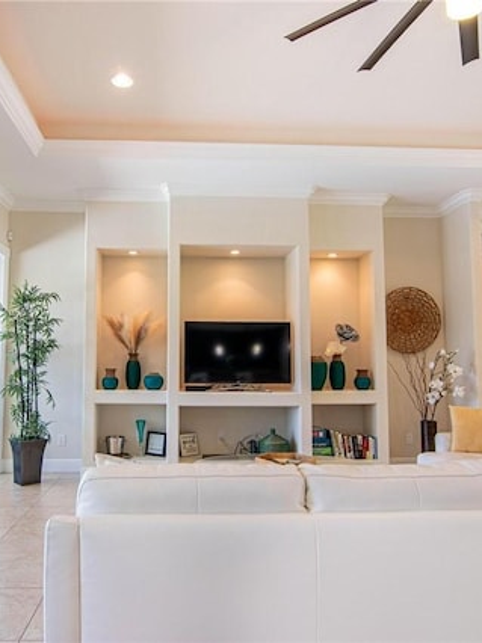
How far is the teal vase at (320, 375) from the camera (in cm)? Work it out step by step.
Opposite edges: (319, 356), (319, 390)
Physical size: about 35.7 cm
Apparent size = 390 - 356 = 34 px
Focal length: about 490 px
Depth = focal length * physical size / apparent size = 490 * 35.7 / 34 = 514.5 cm
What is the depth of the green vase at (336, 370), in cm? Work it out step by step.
Opposite edges: (337, 354), (337, 390)
Physical size: about 38.2 cm
Apparent size = 390 - 354 = 36 px
Depth = focal length * physical size / apparent size = 490 * 38.2 / 36 = 519.9 cm
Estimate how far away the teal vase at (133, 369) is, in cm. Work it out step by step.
Opposite edges: (133, 353), (133, 389)
Physical size: about 37.8 cm
Apparent size = 389 - 353 = 36 px
Depth = focal length * physical size / apparent size = 490 * 37.8 / 36 = 514.5 cm
